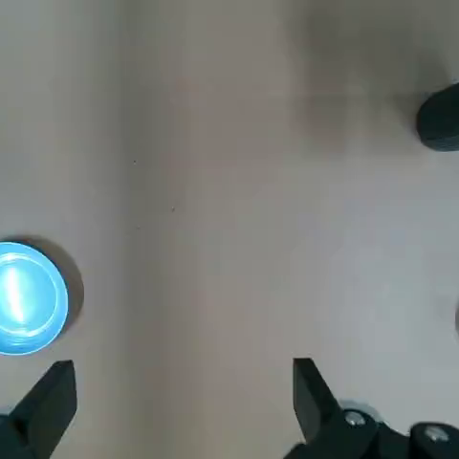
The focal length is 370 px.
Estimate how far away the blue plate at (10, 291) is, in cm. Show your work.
Physical span ≈ 20.0 cm
Edges: (10, 242), (10, 354)
Apparent span = 354 - 242 = 112 px
Depth = focal length · physical span / apparent span = 370 · 20.0 / 112 = 66.1 cm
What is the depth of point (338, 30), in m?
0.578
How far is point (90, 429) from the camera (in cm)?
67.8
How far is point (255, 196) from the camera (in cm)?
61.4
